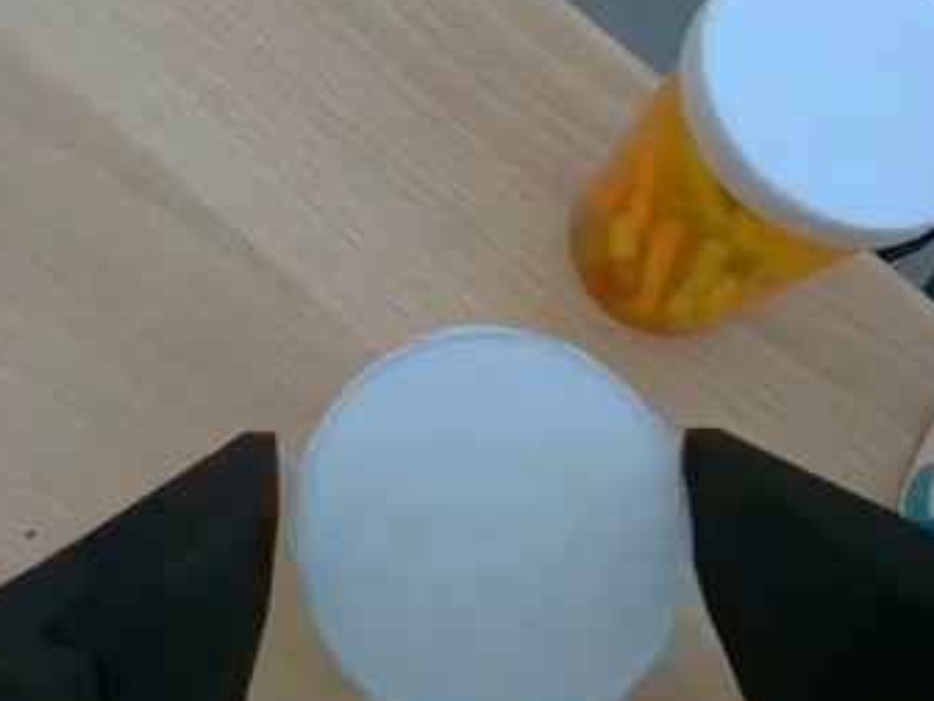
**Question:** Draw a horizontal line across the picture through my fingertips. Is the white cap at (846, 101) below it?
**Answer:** No.

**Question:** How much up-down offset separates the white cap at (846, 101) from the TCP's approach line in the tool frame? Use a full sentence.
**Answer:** Viewed through the wrist-mounted camera, the white cap at (846, 101) is displaced vertically from the gripper's boresight by 40 mm up.

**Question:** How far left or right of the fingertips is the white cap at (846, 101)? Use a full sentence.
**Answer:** The off-center distance of the white cap at (846, 101) from the gripper centerline is 50 mm right.

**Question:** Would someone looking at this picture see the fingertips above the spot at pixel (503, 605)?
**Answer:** Yes.

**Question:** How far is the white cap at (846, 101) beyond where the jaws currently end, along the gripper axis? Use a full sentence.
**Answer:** Only counting the approach direction, the white cap at (846, 101) is forward of the fingertip plane by 26 mm.

